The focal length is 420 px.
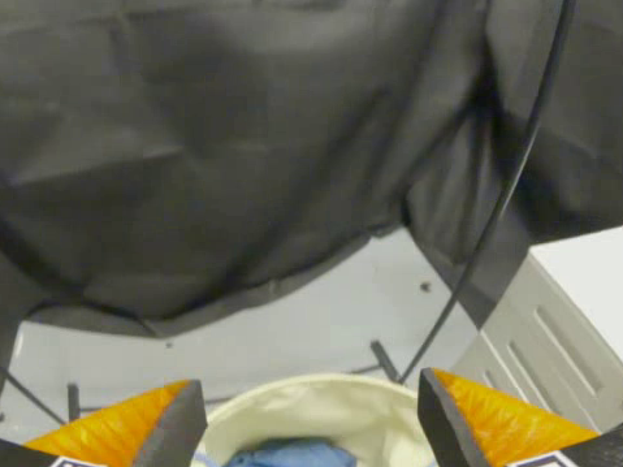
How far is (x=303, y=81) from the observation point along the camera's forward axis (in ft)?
2.989

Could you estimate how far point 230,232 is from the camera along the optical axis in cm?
109.6

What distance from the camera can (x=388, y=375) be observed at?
1122mm

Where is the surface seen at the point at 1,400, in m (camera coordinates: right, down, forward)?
(-0.922, 0.622, 0.902)

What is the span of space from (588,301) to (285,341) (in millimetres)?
876

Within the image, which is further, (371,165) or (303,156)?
(371,165)

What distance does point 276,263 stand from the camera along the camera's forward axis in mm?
1255

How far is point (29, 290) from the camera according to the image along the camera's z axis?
1.042 meters

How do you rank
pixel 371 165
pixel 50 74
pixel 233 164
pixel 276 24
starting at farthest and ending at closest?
1. pixel 371 165
2. pixel 233 164
3. pixel 276 24
4. pixel 50 74

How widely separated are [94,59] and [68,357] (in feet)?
3.166

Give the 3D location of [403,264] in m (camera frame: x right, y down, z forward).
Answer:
(0.324, 0.130, 1.436)

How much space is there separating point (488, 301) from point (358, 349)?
20.17 inches

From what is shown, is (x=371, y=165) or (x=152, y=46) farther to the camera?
(x=371, y=165)

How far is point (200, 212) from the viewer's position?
1030mm

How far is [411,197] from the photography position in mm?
1435

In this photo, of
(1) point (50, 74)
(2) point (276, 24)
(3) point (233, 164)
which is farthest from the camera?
(3) point (233, 164)

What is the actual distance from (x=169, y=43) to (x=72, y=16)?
0.234 m

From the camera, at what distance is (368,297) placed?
1.331 m

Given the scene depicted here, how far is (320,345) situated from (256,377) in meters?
0.218

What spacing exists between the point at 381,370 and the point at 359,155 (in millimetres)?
711

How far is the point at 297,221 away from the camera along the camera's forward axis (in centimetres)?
118.8

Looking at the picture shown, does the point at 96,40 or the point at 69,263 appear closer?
the point at 96,40

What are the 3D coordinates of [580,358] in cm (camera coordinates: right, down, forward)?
(37.6, 21.6, 47.5)
